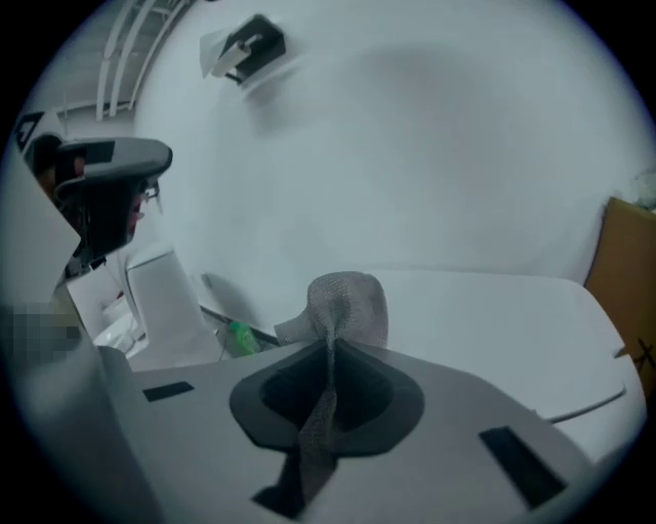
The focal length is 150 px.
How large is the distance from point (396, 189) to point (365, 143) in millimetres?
104

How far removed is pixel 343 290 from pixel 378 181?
0.780 feet

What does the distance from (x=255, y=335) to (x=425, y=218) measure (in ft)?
2.97

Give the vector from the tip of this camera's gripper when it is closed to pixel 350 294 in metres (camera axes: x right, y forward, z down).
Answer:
(0.022, 0.014, -0.028)

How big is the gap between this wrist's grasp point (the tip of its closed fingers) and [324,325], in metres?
0.007

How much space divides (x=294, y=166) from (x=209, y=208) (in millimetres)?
438

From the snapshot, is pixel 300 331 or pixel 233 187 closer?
pixel 300 331

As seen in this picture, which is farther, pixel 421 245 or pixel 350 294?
pixel 421 245

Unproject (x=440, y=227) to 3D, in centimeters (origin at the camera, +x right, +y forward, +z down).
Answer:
(20.5, 25.3, -6.5)

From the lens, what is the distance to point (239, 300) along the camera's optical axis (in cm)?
69.3

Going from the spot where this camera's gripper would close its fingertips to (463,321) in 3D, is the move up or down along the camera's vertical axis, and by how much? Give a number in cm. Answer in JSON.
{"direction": "down", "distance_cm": 9.7}

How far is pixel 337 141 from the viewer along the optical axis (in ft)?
0.85

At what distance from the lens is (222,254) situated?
1.918 feet

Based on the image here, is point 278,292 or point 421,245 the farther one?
point 278,292

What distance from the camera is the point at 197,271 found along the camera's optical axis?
795 mm

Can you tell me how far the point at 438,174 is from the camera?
0.712 feet

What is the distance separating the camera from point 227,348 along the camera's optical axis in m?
0.69

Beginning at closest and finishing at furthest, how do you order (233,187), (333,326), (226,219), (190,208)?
1. (333,326)
2. (233,187)
3. (226,219)
4. (190,208)

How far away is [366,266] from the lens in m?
0.35

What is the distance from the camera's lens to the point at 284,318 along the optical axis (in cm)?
58.8

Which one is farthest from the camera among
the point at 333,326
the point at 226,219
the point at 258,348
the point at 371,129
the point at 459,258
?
the point at 258,348

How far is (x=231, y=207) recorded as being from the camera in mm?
450

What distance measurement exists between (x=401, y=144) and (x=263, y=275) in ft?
1.75

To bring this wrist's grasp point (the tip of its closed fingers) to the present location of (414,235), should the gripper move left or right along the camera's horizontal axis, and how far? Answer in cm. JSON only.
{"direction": "right", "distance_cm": 17.0}

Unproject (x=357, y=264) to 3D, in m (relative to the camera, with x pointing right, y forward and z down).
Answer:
(0.062, 0.355, 0.006)

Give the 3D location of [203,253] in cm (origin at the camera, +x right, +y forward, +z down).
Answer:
(-64.9, 66.5, -4.5)

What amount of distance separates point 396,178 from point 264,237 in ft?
1.24
